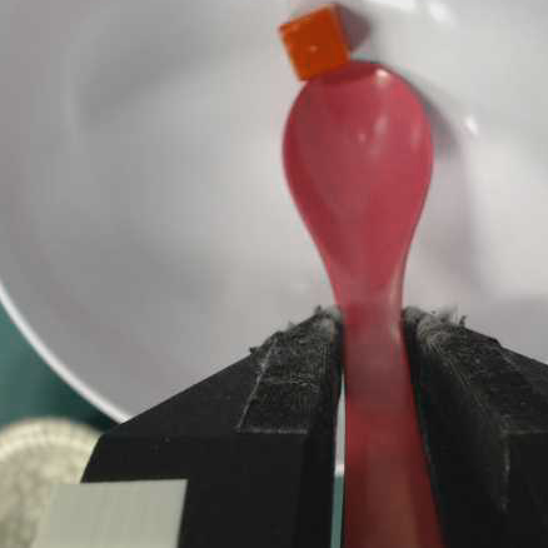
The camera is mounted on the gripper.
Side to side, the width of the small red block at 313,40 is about 15 mm.
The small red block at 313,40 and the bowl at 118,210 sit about 68 mm from each other.
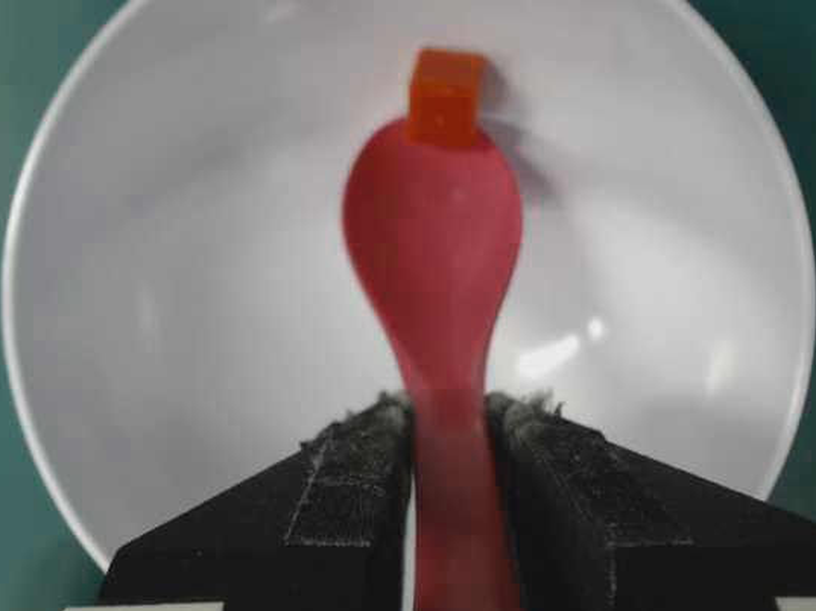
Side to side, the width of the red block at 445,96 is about 14 mm.
